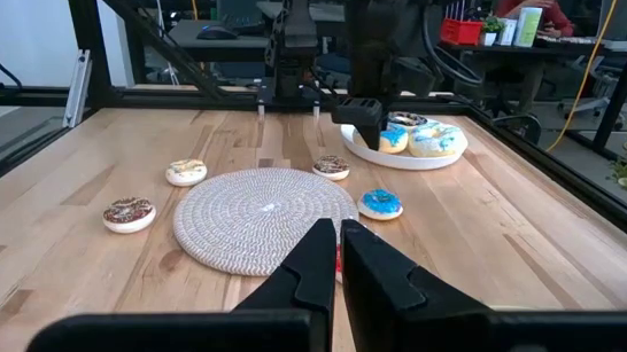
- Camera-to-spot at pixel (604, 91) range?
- The camera is 3111 mm from the spot at pixel (604, 91).
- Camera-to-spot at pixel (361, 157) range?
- The camera is 554 mm from the spot at pixel (361, 157).
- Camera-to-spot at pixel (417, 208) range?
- The camera is 437 mm from the spot at pixel (417, 208).
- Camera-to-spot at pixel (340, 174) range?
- The camera is 483 mm from the spot at pixel (340, 174).
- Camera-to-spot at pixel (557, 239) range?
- The camera is 396 mm from the spot at pixel (557, 239).
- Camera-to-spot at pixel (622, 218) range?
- The camera is 416 mm from the spot at pixel (622, 218).
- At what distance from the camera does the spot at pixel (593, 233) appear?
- Roughly 408 mm.
